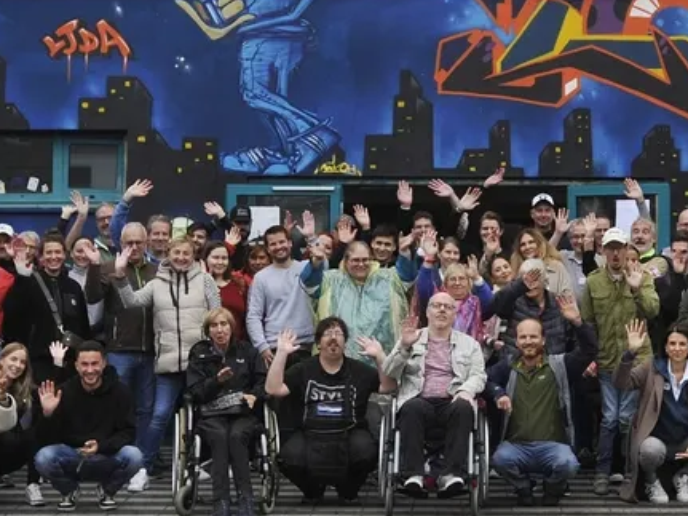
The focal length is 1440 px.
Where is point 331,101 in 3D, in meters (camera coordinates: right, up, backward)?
(-0.12, 1.59, -14.58)

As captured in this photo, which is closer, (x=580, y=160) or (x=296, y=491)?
(x=296, y=491)

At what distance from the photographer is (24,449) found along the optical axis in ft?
34.6

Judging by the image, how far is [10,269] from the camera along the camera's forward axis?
11.6 meters

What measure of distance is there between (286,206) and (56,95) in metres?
2.60

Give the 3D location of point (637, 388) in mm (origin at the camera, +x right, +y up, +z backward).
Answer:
(2137, -952, -10311)

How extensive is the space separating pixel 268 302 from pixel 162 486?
5.41ft

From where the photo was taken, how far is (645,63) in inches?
564

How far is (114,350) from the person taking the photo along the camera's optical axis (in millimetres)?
11244

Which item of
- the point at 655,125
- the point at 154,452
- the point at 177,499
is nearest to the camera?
the point at 177,499

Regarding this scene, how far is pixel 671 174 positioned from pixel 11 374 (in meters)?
7.16

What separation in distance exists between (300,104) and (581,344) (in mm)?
5049

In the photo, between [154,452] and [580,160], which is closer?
[154,452]

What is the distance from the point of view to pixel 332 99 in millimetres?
14579

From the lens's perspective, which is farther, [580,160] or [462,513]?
[580,160]

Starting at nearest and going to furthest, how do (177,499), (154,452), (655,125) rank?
(177,499), (154,452), (655,125)

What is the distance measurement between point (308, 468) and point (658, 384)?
2.52 m

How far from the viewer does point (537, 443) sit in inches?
391

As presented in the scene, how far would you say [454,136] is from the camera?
47.6ft

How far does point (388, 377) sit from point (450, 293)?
32.9 inches

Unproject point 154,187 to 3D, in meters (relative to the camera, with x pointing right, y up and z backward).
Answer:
(-1.91, 0.71, -14.72)

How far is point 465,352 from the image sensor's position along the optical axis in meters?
9.88

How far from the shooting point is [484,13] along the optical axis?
47.6ft
